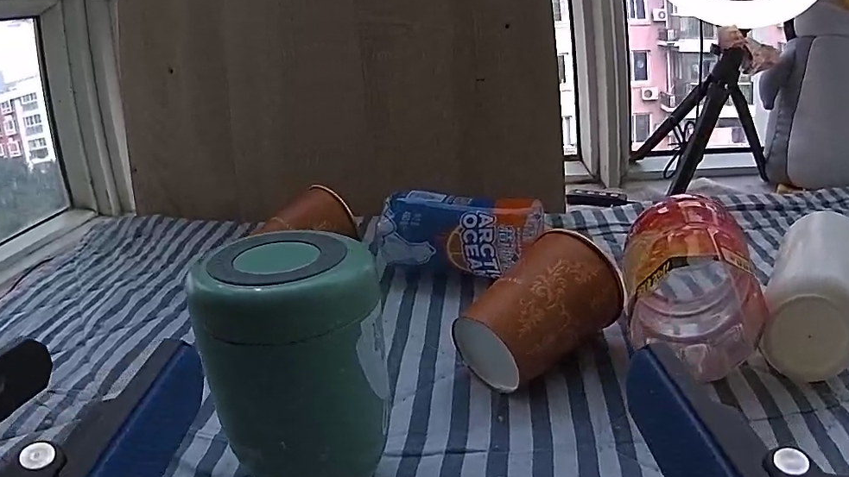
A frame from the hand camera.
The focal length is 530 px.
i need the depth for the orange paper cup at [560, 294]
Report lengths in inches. About 11.0 in.
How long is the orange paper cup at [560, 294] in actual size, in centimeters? About 10.2 cm.
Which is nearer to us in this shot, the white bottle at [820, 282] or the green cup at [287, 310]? The green cup.
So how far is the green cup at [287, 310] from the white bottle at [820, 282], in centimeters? About 26.1 cm.
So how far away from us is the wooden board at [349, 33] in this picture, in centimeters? About 56.6 cm.
